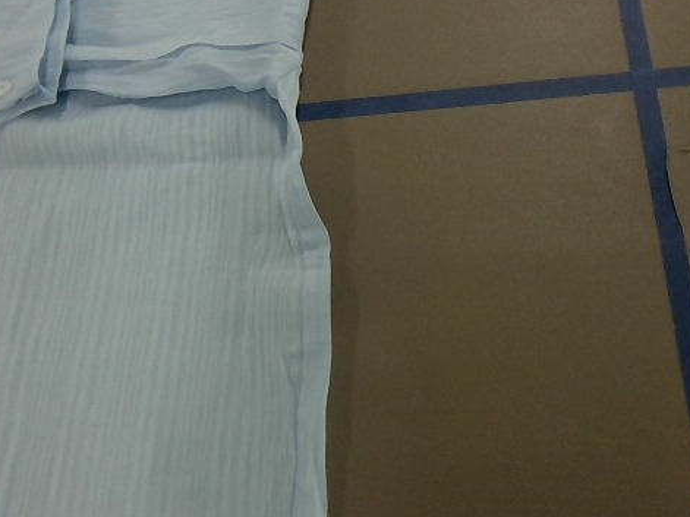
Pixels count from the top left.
Q: Which is nearer to us in this shot, the spot at pixel x=633, y=421 or the spot at pixel x=292, y=44?
A. the spot at pixel x=292, y=44
B. the spot at pixel x=633, y=421
A: B.
Q: Would the spot at pixel x=9, y=207 be more than 60 centimetres from the camera in this shot?
A. Yes
B. No
A: B.
Q: Find the distance between the spot at pixel x=75, y=142 and the camera.
A. 7.2 centimetres
B. 33.9 centimetres
C. 15.6 centimetres
A: B.
Q: How far from the camera would you say the spot at pixel x=504, y=113 is?
A. 30.2 centimetres
B. 17.1 centimetres
A: A.
Q: Distance from the spot at pixel x=292, y=44 to the spot at pixel x=248, y=107?
A. 3.7 centimetres
B. 1.7 centimetres
A: A.
